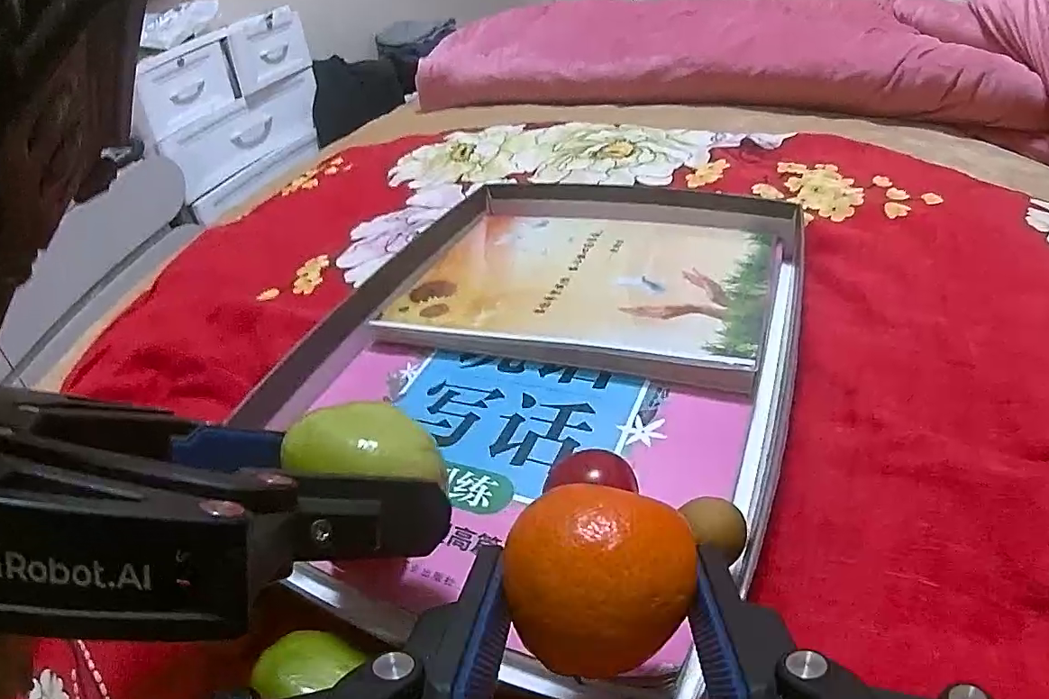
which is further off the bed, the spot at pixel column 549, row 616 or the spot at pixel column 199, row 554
the spot at pixel column 199, row 554
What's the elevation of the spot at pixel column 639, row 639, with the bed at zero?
67mm
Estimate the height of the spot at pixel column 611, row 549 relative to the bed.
78mm
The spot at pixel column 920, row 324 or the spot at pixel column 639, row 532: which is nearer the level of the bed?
the spot at pixel column 920, row 324
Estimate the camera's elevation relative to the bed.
168mm
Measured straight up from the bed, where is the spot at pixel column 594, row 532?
79mm
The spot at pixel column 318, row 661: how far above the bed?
34mm
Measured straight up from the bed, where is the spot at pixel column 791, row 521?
0mm
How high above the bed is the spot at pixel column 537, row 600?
73mm
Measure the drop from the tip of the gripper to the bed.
48mm
